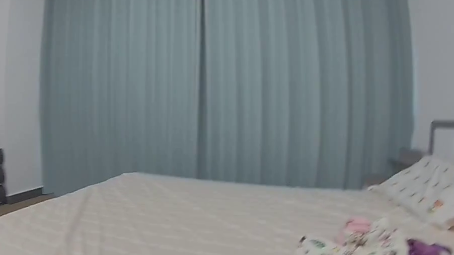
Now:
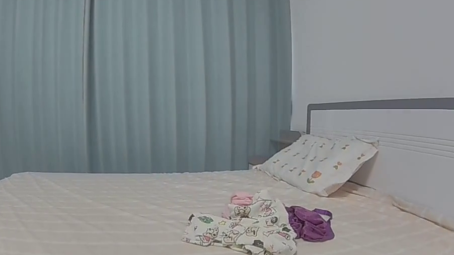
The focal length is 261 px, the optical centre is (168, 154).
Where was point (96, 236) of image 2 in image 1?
[203, 246]
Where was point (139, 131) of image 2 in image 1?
[250, 141]
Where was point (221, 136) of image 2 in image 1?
[335, 151]
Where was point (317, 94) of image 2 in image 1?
[441, 110]
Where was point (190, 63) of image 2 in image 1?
[304, 71]
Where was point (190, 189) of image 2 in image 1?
[301, 207]
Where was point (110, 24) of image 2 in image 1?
[223, 32]
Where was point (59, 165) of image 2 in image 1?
[168, 168]
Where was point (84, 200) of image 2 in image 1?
[192, 207]
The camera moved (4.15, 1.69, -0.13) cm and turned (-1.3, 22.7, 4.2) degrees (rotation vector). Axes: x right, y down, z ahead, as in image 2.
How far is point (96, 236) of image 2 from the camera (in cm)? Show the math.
Same point in image 1: (203, 246)
Lens distortion: small
Corrected for the turn = (203, 246) rotated by (1.3, -22.7, -4.2) degrees = (105, 242)
Parallax in x = 105 - 96 = 9 px, too small to triangulate
Depth by eye ≈ 77.7 cm
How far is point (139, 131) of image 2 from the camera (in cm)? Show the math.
Same point in image 1: (250, 141)
Lens distortion: small
Corrected for the turn = (250, 141) rotated by (1.3, -22.7, -4.2) degrees = (143, 134)
Parallax in x = 143 - 139 = 4 px, too small to triangulate
Depth by eye ≈ 198.1 cm
